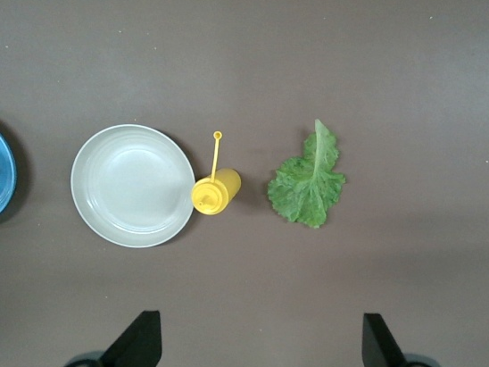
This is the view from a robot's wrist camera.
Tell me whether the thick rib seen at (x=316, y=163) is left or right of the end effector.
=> Right for the thick rib seen at (x=316, y=163).
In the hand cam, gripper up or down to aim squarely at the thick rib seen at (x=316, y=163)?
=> Nudge it up.
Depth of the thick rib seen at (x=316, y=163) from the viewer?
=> The depth is 0.54 m.
